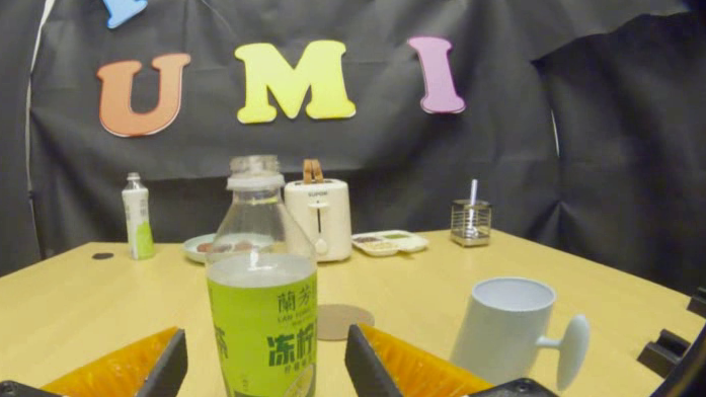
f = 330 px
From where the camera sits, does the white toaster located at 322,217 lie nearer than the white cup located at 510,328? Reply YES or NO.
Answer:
NO
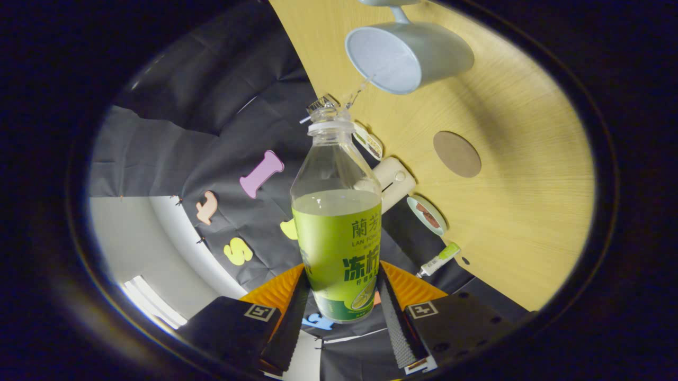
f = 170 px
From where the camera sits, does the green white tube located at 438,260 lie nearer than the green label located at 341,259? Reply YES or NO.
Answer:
NO
